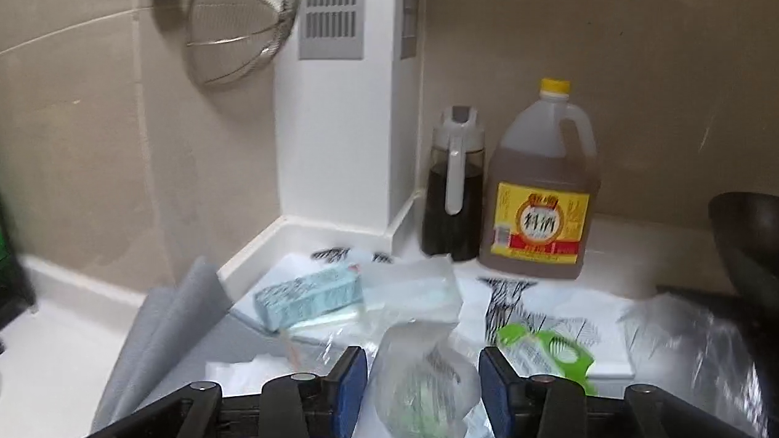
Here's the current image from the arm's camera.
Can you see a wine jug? Yep.
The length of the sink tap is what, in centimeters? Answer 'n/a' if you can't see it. n/a
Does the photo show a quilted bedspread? Nope.
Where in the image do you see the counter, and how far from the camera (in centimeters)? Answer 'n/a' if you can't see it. (49, 358), 39.8 centimeters
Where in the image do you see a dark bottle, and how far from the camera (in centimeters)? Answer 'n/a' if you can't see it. (452, 198), 59.8 centimeters
